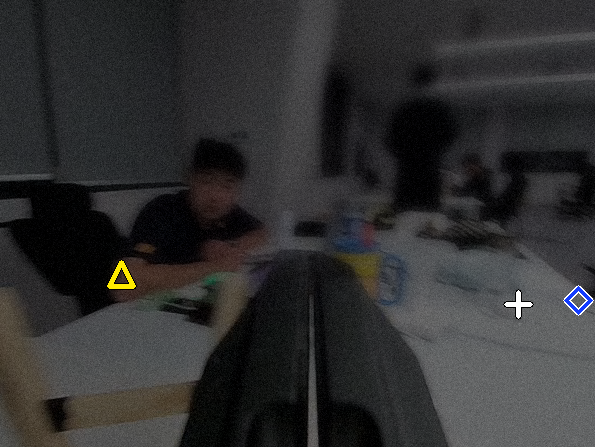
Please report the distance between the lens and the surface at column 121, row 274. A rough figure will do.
865 millimeters
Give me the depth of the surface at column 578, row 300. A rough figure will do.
816 millimeters
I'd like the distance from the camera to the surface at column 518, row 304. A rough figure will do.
794 millimeters
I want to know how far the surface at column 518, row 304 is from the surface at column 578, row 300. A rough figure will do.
171 millimeters
